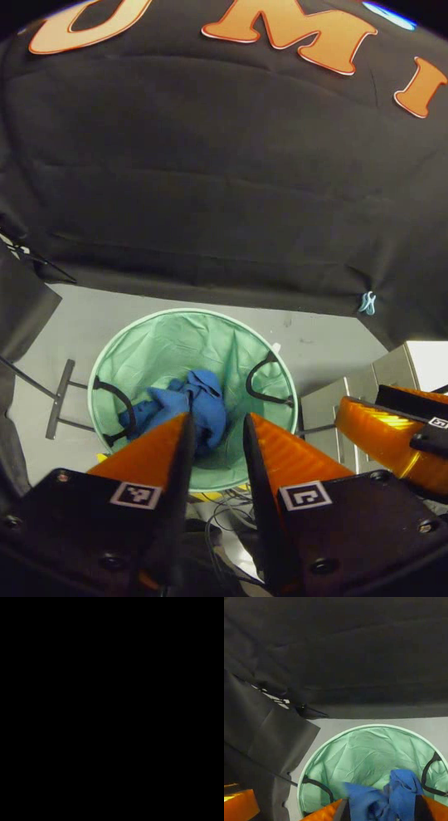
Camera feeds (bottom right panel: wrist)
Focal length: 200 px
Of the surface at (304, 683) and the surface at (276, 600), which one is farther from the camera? the surface at (304, 683)
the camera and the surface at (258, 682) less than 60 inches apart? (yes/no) yes
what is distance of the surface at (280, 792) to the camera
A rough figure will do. 36 inches
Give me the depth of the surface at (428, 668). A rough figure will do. 29 inches
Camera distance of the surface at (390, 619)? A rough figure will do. 23 inches
